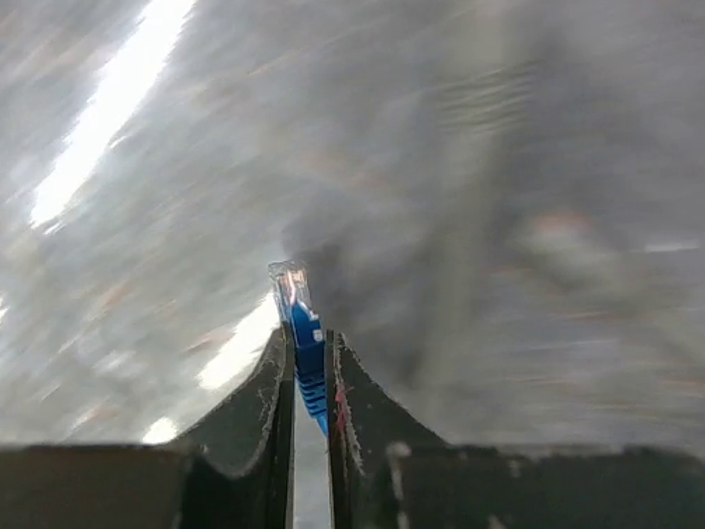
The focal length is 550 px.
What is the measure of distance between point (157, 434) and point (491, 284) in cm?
12.4

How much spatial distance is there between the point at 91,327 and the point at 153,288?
2.7 centimetres

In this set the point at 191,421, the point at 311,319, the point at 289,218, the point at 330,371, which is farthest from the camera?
the point at 191,421

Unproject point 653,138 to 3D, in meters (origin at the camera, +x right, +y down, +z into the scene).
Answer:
(0.078, -0.033, 0.147)

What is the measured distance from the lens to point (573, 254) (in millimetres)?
159

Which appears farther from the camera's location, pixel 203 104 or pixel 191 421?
pixel 191 421

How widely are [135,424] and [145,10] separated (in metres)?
0.133

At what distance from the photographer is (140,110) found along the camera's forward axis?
0.487ft

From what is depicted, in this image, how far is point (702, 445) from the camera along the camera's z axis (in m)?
0.180

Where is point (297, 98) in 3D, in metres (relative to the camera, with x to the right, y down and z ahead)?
(-0.015, -0.044, 0.146)

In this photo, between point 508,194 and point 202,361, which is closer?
point 508,194

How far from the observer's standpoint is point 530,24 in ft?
0.453

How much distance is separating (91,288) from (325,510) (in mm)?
113

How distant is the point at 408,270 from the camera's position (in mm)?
163

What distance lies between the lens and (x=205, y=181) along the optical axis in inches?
6.11

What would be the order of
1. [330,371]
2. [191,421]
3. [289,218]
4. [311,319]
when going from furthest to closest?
[191,421], [289,218], [311,319], [330,371]

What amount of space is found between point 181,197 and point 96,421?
0.297 ft

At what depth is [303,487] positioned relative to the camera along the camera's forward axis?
7.62 inches

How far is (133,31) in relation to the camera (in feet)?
0.463

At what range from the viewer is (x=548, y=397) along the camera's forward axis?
0.176 m

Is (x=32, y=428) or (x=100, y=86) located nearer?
(x=100, y=86)

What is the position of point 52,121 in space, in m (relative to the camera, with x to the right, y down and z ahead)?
(-0.085, -0.041, 0.150)

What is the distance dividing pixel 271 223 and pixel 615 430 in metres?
0.128
